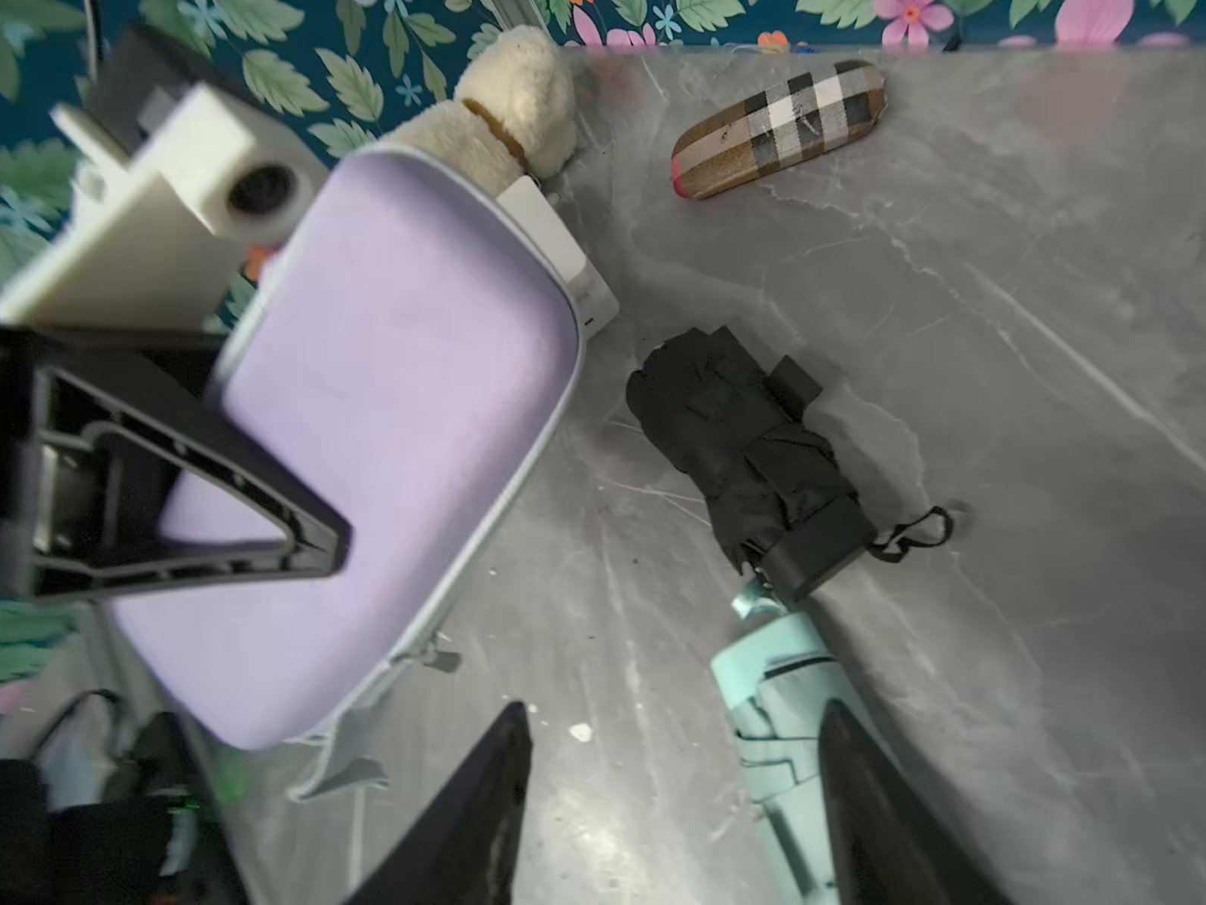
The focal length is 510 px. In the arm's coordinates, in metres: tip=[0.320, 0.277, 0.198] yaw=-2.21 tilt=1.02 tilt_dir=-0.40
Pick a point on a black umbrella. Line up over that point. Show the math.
Black umbrella: at (751, 455)
Going straight down, the gripper lands at: (786, 739)
Offset right in the picture ≈ -0.001 m
Offset up in the picture ≈ 0.122 m
Picture right, in the arm's axes = (cos(yaw), sin(yaw)) = (cos(-2.21), sin(-2.21)) = (-0.597, -0.803)
Picture up, in the arm's axes = (-sin(yaw), cos(yaw)) = (0.803, -0.597)
Move = offset right · picture right + offset up · picture up = -0.001 · (-0.597, -0.803) + 0.122 · (0.803, -0.597) = (0.099, -0.072) m
Target = tip + move = (0.320, 0.277) + (0.099, -0.072) = (0.419, 0.205) m
Length of the move = √(0.099² + (-0.072)²) = 0.122 m
Already lined up (within 0.02 m)? 0.122 ≥ 0.02, so no
